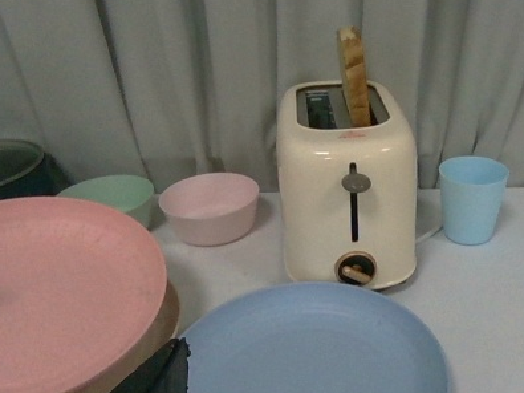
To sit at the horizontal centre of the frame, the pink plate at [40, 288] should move right.
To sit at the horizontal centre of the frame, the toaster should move left.
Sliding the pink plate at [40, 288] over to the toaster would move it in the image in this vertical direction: up.
